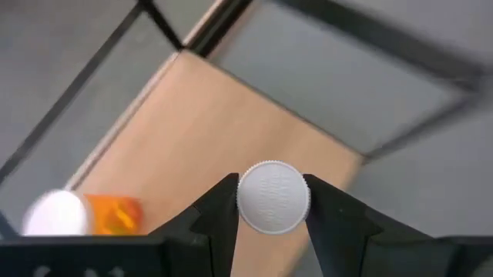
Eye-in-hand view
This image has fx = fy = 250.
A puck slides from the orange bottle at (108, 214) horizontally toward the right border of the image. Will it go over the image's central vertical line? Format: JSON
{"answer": "yes"}

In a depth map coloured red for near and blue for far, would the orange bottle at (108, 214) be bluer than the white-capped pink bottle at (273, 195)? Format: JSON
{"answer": "yes"}

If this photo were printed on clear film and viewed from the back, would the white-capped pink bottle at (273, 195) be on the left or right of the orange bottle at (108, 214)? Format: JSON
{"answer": "left"}

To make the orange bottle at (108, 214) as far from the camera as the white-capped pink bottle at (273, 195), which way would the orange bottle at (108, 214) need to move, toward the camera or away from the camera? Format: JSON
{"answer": "toward the camera"}

